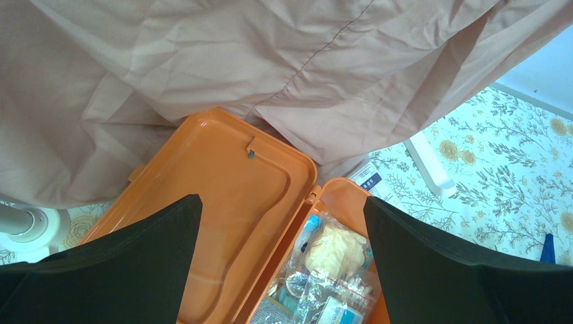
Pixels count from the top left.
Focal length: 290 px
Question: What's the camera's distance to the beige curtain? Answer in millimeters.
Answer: 287 millimeters

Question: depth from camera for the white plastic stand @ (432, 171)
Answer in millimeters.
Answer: 459 millimeters

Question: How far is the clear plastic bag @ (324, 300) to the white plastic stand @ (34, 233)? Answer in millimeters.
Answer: 322 millimeters

